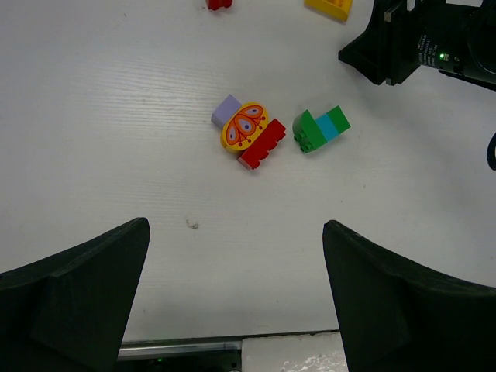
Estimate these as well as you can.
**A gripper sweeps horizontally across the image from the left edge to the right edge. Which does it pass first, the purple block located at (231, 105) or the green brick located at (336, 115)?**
the purple block

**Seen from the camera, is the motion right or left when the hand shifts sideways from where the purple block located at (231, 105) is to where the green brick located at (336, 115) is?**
right

